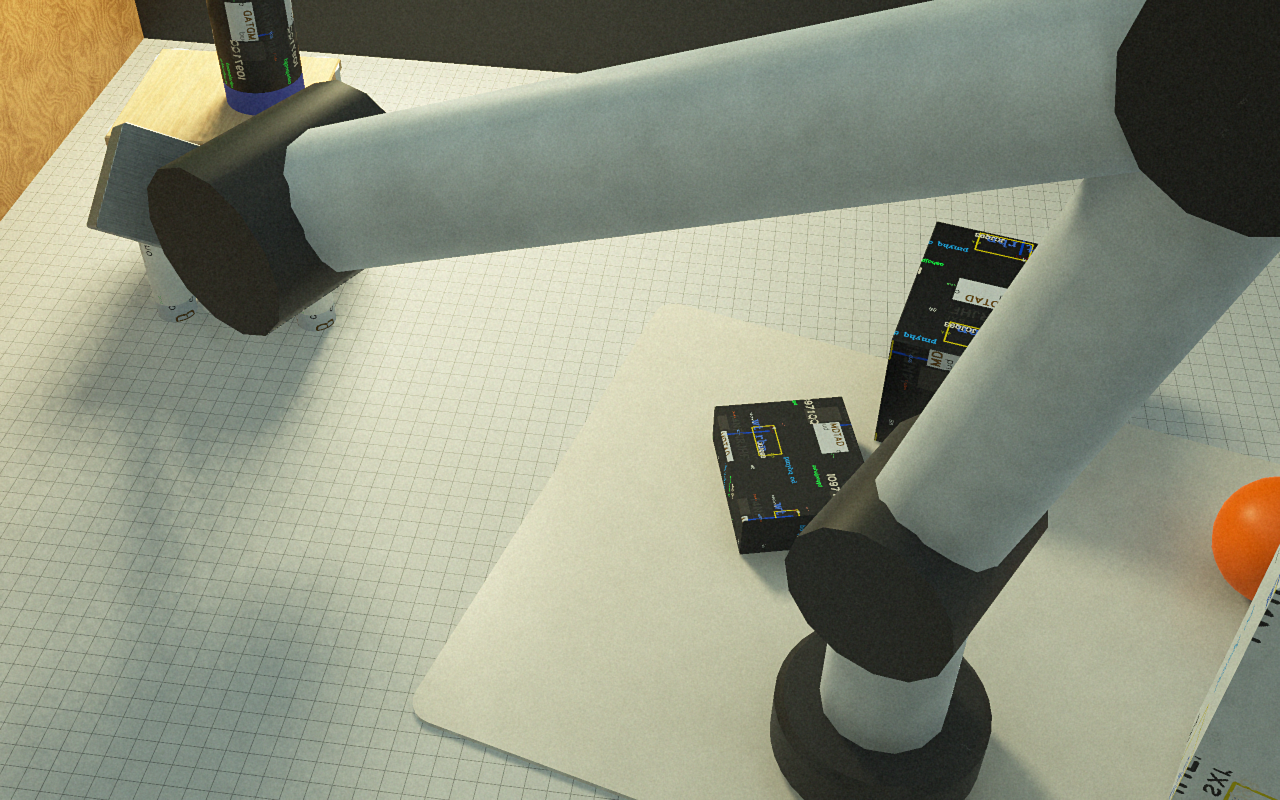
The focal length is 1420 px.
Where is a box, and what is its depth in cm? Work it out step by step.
Pixel: (782, 466)
Opposite edges: (723, 484), (860, 452)
Size in pixels = √((860 - 723)² + (484 - 452)²) = 141 px
Physical size ≈ 7.9 cm
Distance = focal length · physical size / size in pixels = 1420 · 7.9 / 141 = 79.6 cm
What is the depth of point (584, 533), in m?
0.78
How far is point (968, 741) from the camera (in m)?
0.64
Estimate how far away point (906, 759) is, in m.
0.64
